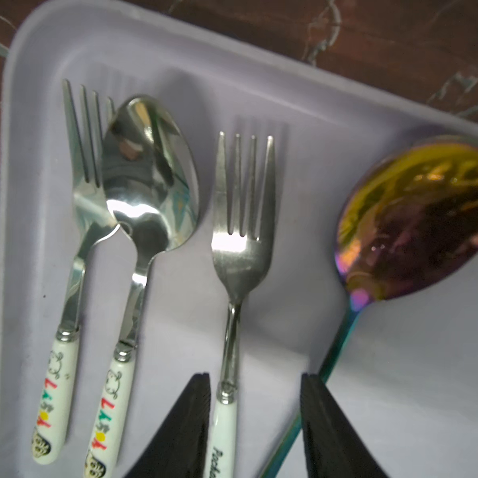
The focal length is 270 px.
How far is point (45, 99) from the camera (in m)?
0.100
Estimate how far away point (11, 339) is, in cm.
12.8
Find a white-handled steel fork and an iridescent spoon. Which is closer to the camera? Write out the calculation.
White-handled steel fork: at (241, 248), depth ≈ 10.3 cm
Iridescent spoon: at (423, 220), depth ≈ 7.2 cm
Comparison: 7.2 < 10.3
Closer to the camera: iridescent spoon
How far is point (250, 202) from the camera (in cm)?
9.8
